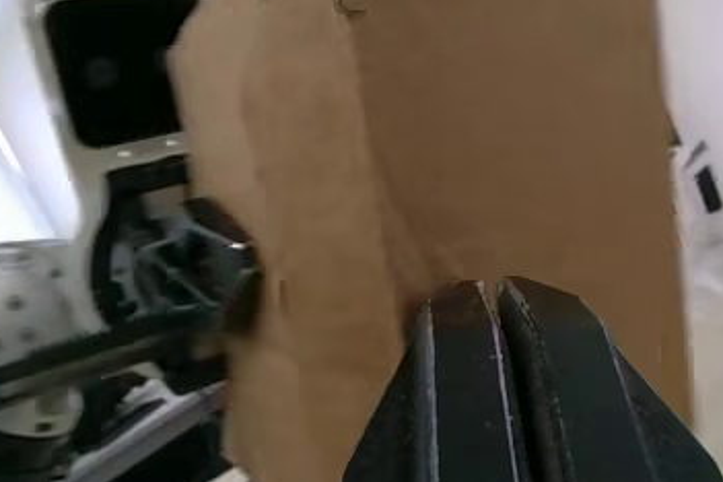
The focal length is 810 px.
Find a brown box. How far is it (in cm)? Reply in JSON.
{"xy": [419, 120], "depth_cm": 10.3}
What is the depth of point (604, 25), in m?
0.13
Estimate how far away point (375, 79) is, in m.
0.10
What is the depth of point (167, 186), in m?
0.21
